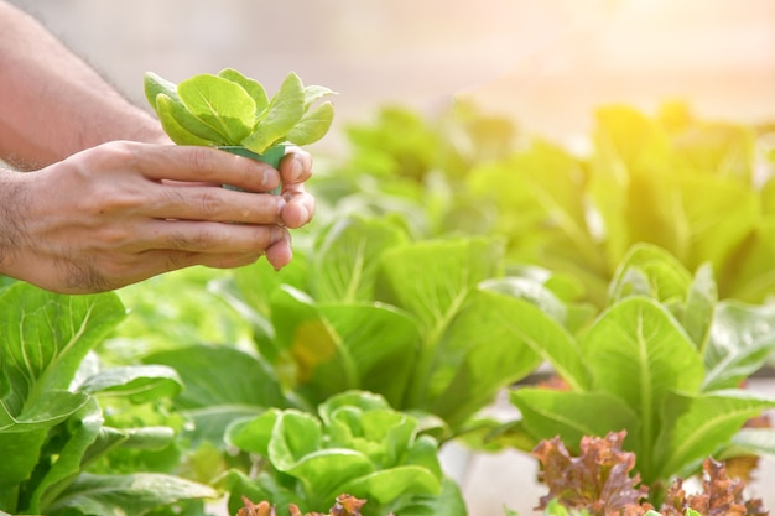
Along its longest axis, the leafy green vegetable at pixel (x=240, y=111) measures 3.8 inches.
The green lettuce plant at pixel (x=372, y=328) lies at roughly 48.8 inches from the camera.
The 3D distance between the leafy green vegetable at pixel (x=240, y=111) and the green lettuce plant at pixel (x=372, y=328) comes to 14.2 inches.
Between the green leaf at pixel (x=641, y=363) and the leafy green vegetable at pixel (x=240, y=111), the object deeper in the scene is the green leaf.
